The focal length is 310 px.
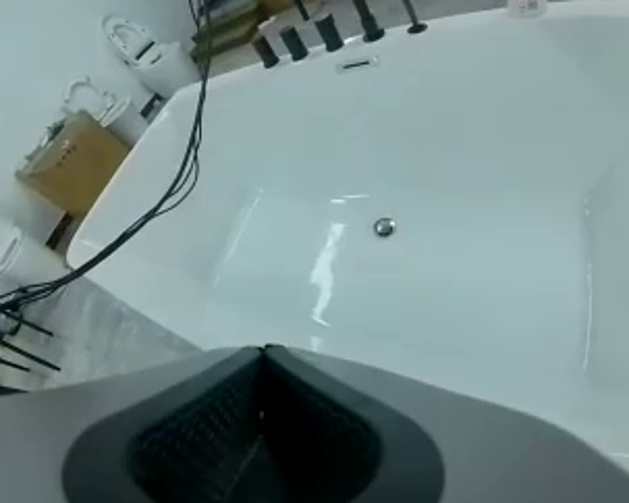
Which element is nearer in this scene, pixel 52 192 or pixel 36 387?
pixel 36 387

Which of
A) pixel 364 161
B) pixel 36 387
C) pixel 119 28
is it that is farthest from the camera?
pixel 119 28

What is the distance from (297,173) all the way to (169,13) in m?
3.251

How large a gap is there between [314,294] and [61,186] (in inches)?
73.04

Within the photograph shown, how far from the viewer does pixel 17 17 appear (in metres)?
1.422

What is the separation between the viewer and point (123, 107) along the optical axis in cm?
203.7

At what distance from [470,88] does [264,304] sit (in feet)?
2.641

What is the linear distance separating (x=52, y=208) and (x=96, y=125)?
1052 mm

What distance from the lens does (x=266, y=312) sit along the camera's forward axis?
95.8 centimetres

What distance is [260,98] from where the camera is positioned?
82.8cm

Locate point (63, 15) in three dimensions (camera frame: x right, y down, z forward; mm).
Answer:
(-2204, -2035, 1738)

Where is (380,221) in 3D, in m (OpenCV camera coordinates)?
(0.199, -0.087, 0.936)

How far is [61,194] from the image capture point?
1.690 metres

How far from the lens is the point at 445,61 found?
0.575 m

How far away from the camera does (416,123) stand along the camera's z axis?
28.41 inches

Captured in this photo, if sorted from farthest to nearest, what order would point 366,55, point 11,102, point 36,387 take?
point 11,102, point 36,387, point 366,55

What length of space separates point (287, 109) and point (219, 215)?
483 mm

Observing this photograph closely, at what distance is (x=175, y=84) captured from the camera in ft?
8.319

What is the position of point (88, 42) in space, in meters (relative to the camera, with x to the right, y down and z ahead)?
(-2.062, -1.873, 2.013)

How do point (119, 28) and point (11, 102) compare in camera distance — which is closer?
point (11, 102)

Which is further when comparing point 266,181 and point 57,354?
point 57,354

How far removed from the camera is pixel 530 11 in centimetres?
42.7

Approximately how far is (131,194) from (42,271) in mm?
1440
